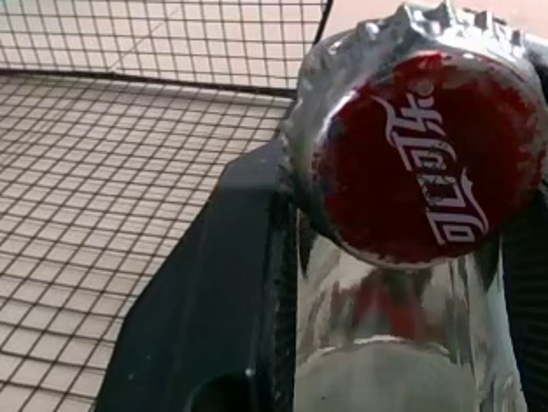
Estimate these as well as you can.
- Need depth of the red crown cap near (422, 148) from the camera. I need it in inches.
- 2.8 in
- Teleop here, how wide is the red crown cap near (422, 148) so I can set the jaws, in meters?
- 0.027 m
